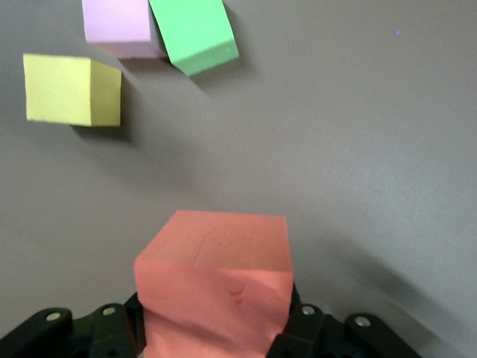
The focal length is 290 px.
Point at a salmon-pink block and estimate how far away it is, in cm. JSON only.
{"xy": [214, 274], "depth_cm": 10.9}
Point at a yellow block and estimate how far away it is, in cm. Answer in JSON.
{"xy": [75, 91], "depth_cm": 26.5}
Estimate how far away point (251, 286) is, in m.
0.109
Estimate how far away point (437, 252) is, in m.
0.344
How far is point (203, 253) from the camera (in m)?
0.120
